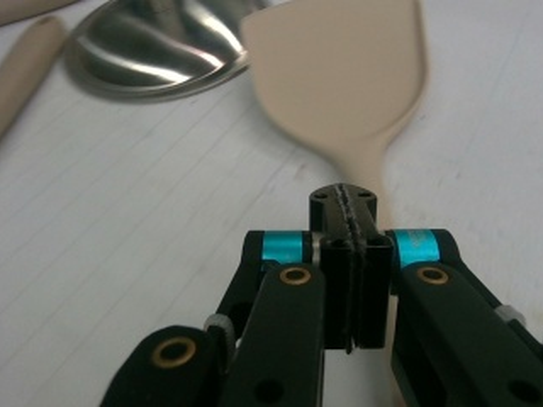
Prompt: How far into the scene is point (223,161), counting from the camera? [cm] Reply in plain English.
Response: Roughly 19.0 cm.

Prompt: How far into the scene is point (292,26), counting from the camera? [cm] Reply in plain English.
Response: Roughly 19.7 cm.

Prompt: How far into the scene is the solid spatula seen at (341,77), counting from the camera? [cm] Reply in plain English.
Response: Roughly 19.0 cm.

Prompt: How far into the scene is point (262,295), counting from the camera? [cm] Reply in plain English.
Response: Roughly 6.3 cm.

